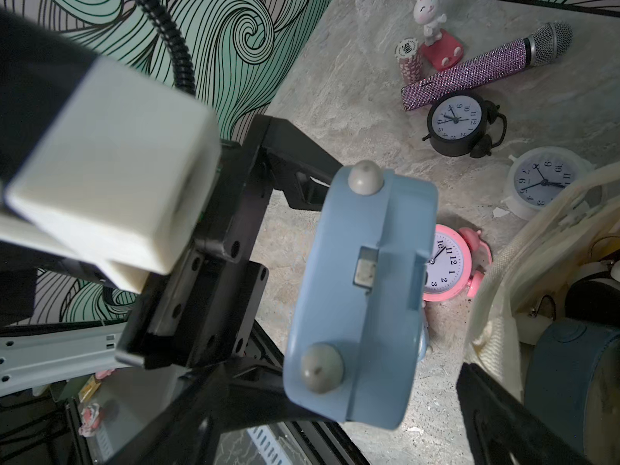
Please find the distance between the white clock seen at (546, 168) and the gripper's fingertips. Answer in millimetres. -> 387
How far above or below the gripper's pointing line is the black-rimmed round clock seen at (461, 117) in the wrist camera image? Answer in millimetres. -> up: 53
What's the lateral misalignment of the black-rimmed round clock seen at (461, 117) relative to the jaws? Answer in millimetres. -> right: 186
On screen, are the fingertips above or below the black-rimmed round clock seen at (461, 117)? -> Below.
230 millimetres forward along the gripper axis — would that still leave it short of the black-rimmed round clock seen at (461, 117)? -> Yes.
